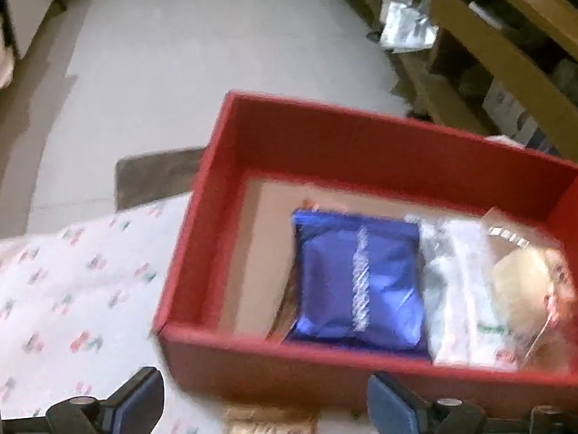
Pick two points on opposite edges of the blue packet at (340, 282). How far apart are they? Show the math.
Actual span ≈ 6.6 cm
Edges: (297, 281), (420, 286)
Span in pixels = √((420 - 297)² + (286 - 281)²) = 123 px
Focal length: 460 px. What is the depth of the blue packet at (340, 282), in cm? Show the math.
Depth = focal length × actual span / span in pixels = 460 × 6.6 / 123 = 24.7 cm
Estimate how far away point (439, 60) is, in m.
0.747
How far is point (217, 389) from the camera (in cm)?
23.2
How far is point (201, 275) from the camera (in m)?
0.256
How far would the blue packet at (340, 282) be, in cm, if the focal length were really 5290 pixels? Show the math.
Depth = focal length × actual span / span in pixels = 5290 × 6.6 / 123 = 283.9 cm
